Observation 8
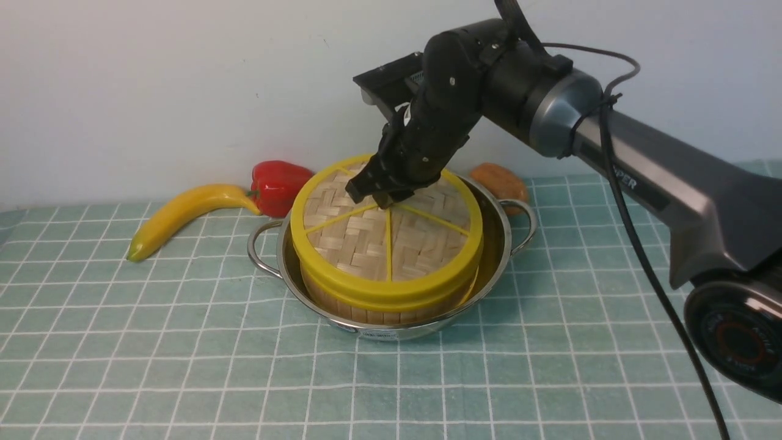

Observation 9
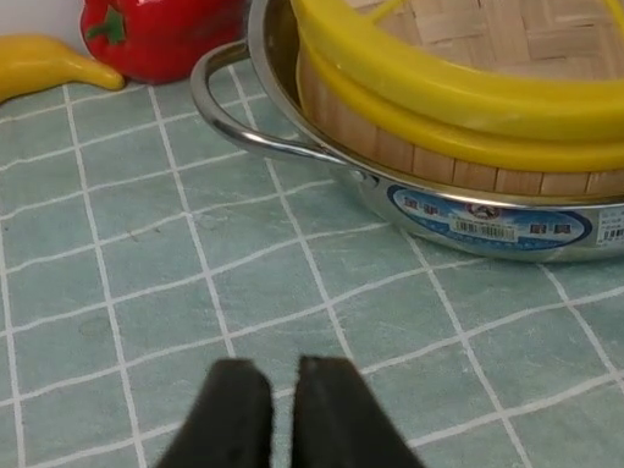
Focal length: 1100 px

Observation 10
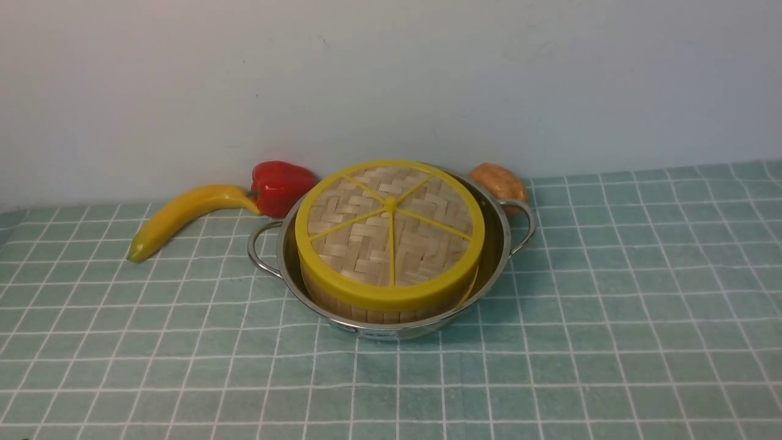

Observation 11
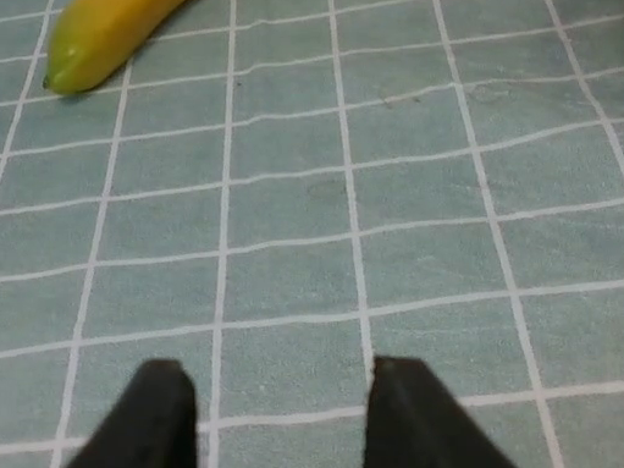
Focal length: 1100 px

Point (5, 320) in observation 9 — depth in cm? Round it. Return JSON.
{"result_cm": 51}

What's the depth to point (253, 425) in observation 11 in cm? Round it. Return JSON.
{"result_cm": 33}

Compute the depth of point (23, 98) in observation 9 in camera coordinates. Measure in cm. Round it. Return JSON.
{"result_cm": 63}

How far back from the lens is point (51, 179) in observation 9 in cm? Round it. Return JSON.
{"result_cm": 58}

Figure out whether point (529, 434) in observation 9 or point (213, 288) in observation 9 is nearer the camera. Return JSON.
{"result": "point (529, 434) in observation 9"}

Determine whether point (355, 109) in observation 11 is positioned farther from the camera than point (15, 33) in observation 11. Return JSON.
{"result": false}

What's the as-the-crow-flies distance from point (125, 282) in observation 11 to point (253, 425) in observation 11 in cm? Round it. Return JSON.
{"result_cm": 8}

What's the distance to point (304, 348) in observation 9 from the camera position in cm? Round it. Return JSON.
{"result_cm": 48}

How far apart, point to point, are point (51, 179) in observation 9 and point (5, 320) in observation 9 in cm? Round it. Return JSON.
{"result_cm": 10}

